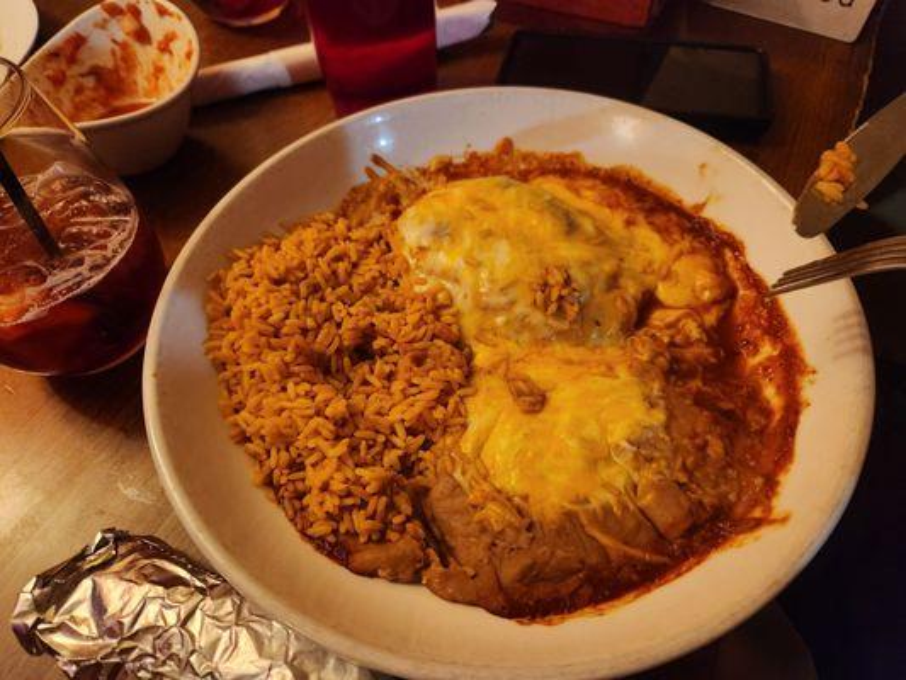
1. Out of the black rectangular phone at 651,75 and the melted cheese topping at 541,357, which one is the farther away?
black rectangular phone
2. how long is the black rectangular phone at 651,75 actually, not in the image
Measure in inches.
5.7
